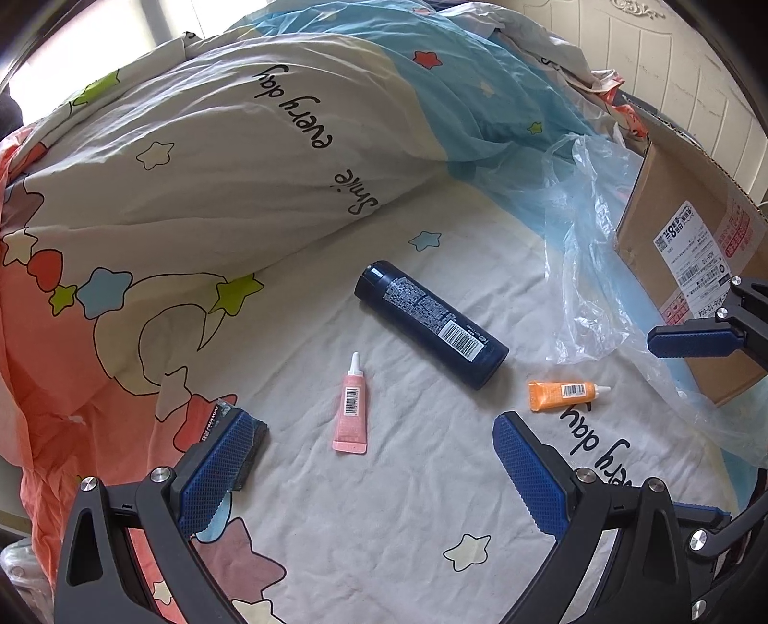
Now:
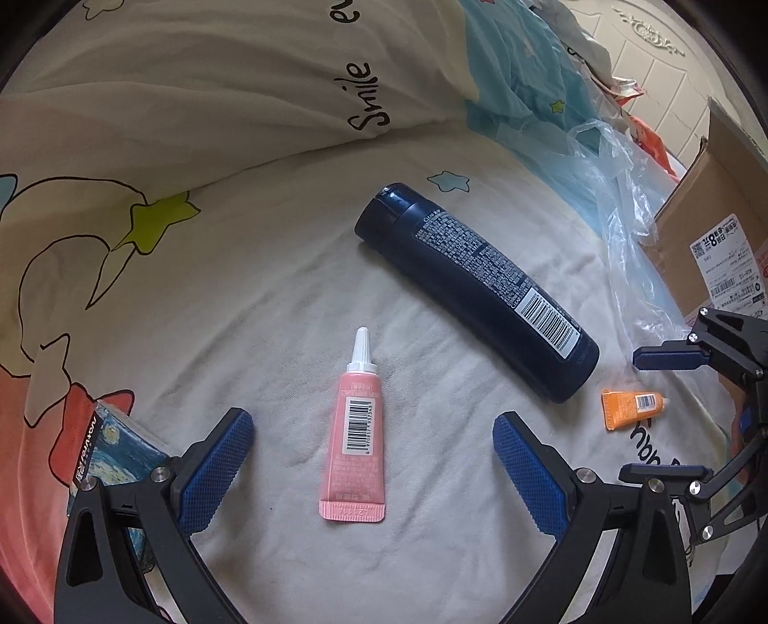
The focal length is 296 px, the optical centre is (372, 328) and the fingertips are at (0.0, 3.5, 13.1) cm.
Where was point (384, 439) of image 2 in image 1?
[367, 409]
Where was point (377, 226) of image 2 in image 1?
[365, 292]
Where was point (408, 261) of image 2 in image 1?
[384, 311]
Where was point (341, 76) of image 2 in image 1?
[333, 184]
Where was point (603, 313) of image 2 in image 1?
[543, 321]
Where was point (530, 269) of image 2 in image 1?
[475, 300]
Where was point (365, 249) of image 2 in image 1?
[363, 305]
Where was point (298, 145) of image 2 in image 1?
[318, 234]
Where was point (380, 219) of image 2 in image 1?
[365, 288]
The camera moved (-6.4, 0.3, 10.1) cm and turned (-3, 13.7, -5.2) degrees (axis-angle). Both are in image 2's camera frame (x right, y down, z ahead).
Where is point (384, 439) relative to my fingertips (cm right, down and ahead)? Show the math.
In image 1: (367, 409)
Lens distortion: small
Without the rotation = (367, 409) rotated by (3, -13.7, 5.2) degrees = (288, 391)
Disparity in x = 288 - 384 = -96 px
Pixels from centre = 288 - 372 = -84 px
Depth = (focal length × move right - pixels from centre × move ahead) / disparity = (296 × (-6.4) - (-84) × 10.1) / (-96) = (-1894.4 - (-848.4)) / (-96) = -1046 / (-96) = 10.9 cm
Right of the camera ≈ 0.4 cm
Down from the camera ≈ 4.3 cm
Offset = (right, down, depth) - fingertips = (0.4, 4.3, 10.9) - (0.0, 3.5, 13.1) = (0.4, 0.8, -2.2) cm
If I closed now, would that point be between the fingertips? yes
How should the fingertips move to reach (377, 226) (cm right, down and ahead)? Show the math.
In image 1: (365, 292)
Lens distortion: small
Without the rotation = (365, 292) rotated by (3, -13.7, 5.2) degrees = (296, 271)
Disparity in x = 296 - 377 = -81 px
Pixels from centre = 296 - 372 = -76 px
Depth = (focal length × move right - pixels from centre × move ahead) / disparity = (296 × (-6.4) - (-76) × 10.1) / (-81) = (-1894.4 - (-767.6)) / (-81) = -1126.8 / (-81) = 13.9 cm
Right of the camera ≈ 0.2 cm
Down from the camera ≈ -5.0 cm
Offset = (right, down, depth) - fingertips = (0.2, -5.0, 13.9) - (0.0, 3.5, 13.1) = (0.2, -8.5, 0.8) cm
If I closed now, would that point be between the fingertips? no
